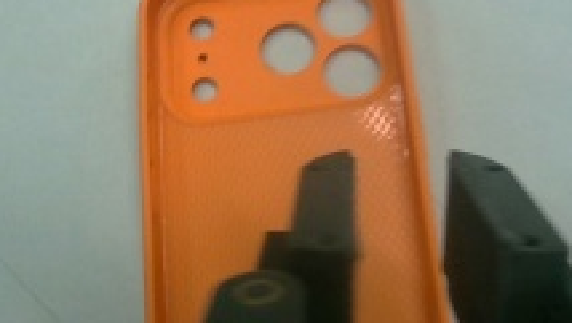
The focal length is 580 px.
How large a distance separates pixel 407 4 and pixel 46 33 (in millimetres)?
113

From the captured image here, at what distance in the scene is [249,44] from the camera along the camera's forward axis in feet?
0.586

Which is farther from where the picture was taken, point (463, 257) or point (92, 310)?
point (92, 310)

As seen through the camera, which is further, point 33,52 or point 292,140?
point 33,52

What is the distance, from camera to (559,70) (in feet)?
0.537

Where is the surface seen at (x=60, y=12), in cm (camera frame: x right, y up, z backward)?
(-7.1, 4.7, -19.2)

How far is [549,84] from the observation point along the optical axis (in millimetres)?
163

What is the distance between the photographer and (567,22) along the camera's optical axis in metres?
0.168

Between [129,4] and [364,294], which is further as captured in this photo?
[129,4]

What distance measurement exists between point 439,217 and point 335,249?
0.086 m

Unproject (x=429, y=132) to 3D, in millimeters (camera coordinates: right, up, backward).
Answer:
(41, 8, -164)

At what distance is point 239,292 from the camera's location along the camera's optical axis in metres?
0.074

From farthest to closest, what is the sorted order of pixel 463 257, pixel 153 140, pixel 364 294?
1. pixel 153 140
2. pixel 364 294
3. pixel 463 257

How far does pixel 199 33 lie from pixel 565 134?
0.373ft

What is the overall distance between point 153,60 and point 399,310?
0.103m

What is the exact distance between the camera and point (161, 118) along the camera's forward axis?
0.175 m

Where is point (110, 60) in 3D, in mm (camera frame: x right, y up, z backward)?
(-53, 31, -184)

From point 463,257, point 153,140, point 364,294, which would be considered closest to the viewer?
point 463,257

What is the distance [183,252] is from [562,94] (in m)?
0.117

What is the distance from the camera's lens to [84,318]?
0.529 ft

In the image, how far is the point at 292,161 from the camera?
0.543 ft

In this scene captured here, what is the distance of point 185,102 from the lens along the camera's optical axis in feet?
0.575

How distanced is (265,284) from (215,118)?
102 millimetres
